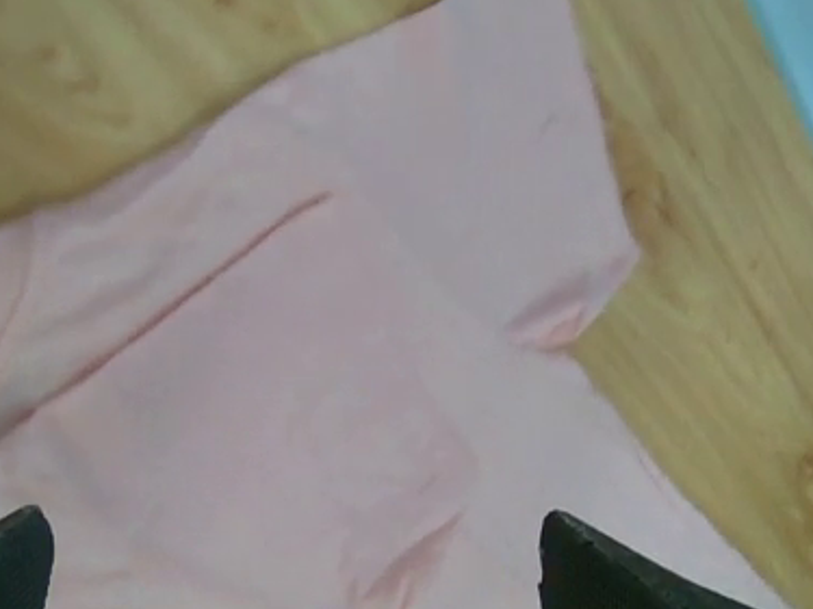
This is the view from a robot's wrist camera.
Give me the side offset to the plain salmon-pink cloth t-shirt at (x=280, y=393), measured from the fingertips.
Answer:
0.008 meters to the left.
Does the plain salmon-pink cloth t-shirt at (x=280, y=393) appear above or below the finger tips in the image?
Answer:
Above.
